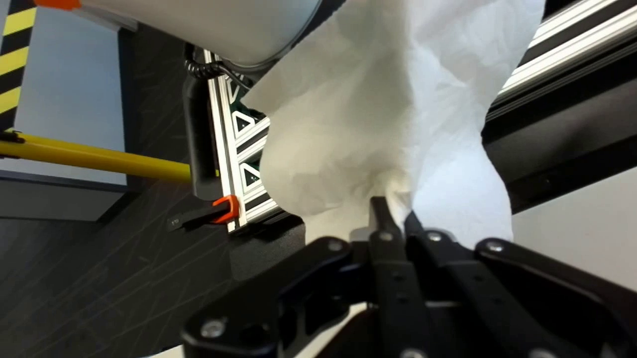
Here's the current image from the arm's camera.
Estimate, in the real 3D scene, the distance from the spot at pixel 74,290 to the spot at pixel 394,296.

It's about 165.9 inches.

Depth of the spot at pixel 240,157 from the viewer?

The spot at pixel 240,157 sits about 18.3 inches away.

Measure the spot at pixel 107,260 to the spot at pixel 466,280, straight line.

About 140.2 inches apart.

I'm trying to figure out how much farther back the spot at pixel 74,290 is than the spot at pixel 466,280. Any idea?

Just about 132.0 inches.

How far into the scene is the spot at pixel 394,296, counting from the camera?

That's 3.5 inches.

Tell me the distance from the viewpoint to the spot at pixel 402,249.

Maybe 4.7 inches.

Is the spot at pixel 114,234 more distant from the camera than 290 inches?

No

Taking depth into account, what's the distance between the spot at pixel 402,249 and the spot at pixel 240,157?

It comes to 14.6 inches.

